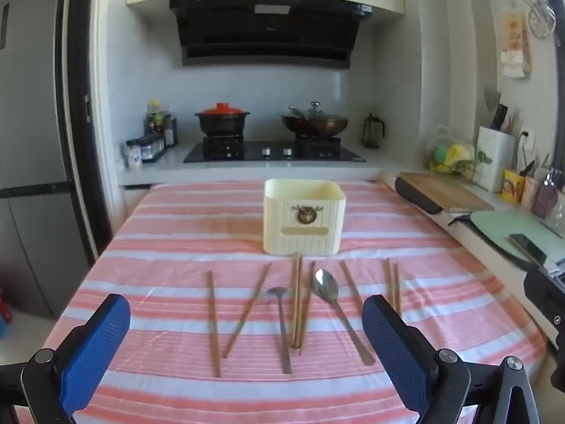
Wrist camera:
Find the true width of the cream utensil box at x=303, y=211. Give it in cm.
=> I'd estimate 15.8 centimetres.
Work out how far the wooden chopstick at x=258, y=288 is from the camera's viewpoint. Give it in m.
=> 0.470 metres, roughly.
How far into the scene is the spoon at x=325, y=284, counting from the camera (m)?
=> It's 0.451 metres away.
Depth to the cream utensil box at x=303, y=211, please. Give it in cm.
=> 51.6 centimetres or so.
